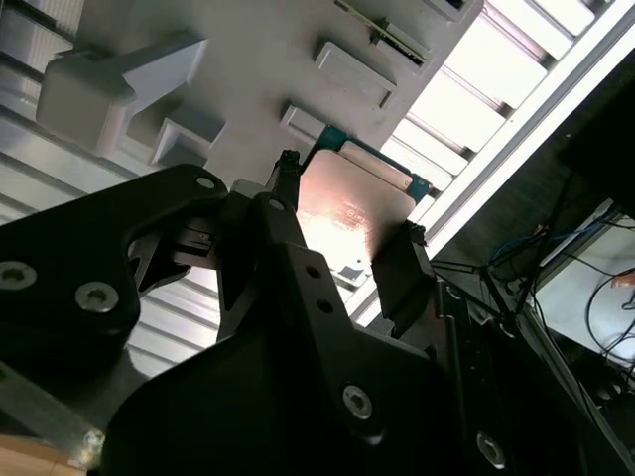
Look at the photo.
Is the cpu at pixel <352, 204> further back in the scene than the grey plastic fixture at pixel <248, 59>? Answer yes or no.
no
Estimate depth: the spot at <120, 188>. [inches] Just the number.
3.5
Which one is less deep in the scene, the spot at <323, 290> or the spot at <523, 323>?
spot at <323, 290>
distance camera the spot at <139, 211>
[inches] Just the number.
3.4
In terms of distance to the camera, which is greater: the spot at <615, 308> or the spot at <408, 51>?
spot at <615, 308>
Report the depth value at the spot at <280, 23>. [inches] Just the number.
10.0
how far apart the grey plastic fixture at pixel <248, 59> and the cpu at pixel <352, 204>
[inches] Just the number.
6.8
